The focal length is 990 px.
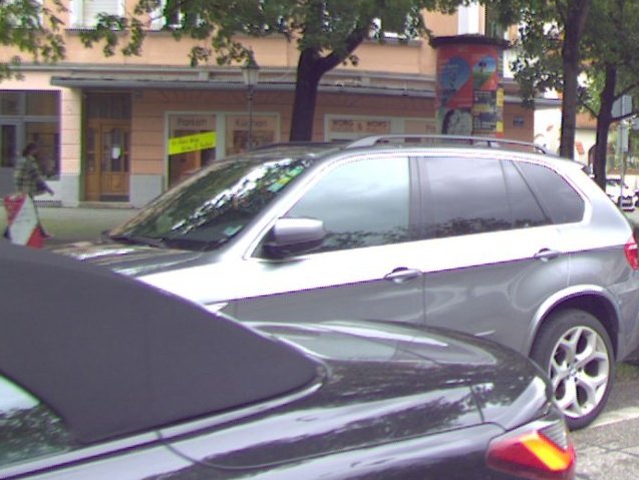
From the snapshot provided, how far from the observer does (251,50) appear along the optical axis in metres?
25.2

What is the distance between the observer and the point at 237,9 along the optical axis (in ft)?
71.8

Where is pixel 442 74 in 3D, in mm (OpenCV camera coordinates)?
(2439, -3159, 19448)

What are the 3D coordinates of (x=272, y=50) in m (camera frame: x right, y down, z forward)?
(-1.29, -5.43, 30.15)

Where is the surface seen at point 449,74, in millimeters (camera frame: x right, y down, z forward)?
(2546, -3139, 19312)

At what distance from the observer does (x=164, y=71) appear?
3094cm

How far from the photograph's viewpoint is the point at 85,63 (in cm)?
3141

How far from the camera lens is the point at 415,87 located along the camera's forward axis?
29782 mm

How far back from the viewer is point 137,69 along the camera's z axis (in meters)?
31.2

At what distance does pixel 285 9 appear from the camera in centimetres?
1807

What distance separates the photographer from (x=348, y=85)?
2919 cm

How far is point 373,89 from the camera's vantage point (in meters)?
29.4
